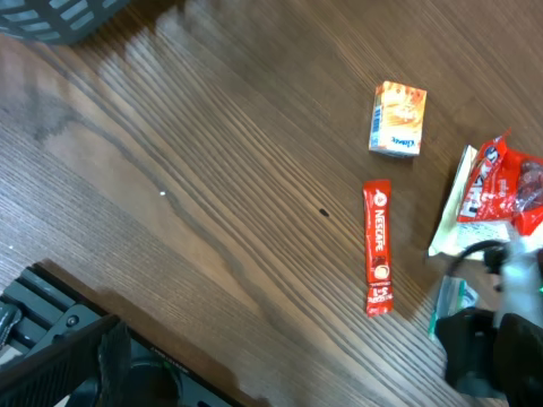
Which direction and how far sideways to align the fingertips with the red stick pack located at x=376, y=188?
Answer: right by 0.071 meters
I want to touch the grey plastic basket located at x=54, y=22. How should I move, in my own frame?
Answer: left by 0.190 meters, then up by 0.075 meters, then forward by 0.229 meters
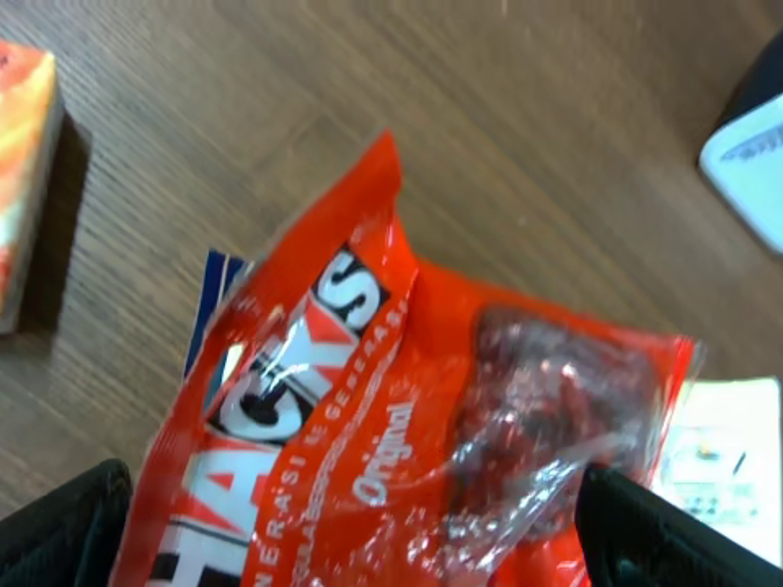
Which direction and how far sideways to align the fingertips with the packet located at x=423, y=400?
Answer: right by 0.015 meters
